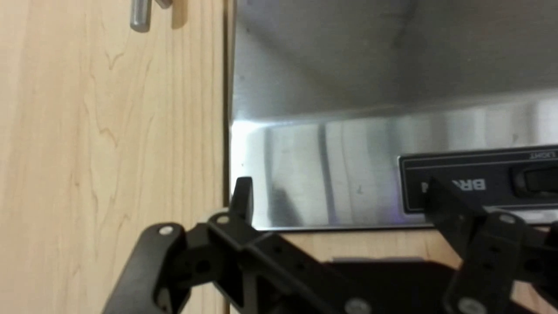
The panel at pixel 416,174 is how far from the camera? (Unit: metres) Roughly 0.168 m from the viewpoint.
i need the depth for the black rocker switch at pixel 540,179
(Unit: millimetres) Somewhere near 154 mm.
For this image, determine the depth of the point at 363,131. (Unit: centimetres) Looks like 17.9 cm.
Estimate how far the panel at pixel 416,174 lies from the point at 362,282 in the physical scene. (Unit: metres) I get 0.099 m.
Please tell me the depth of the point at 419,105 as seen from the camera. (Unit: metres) I'd say 0.173 m.
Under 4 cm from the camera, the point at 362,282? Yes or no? no
